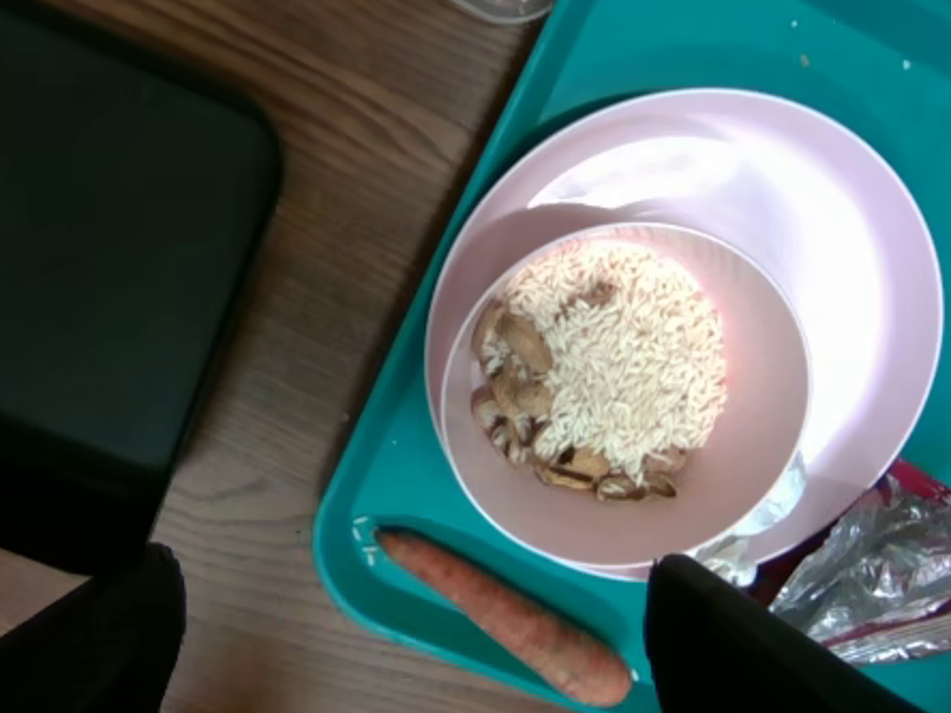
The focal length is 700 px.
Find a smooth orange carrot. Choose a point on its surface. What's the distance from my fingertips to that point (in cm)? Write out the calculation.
Where the fingertips would meet: pixel (410, 582), depth ≈ 9.5 cm
Smooth orange carrot: pixel (555, 647), depth ≈ 28.4 cm
Forward = object depth − fingertip depth = 28.4 − 9.5 = 18.9 cm
Right of the fingertips ≈ 5.8 cm
Down from the fingertips ≈ 9.4 cm
Total distance = √(forward² + right² + down²) = √(18.9² + 5.8² + 9.4²) = 21.9 cm
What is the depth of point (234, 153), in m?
0.254
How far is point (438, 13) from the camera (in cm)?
24.4
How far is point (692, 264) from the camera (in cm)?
24.7
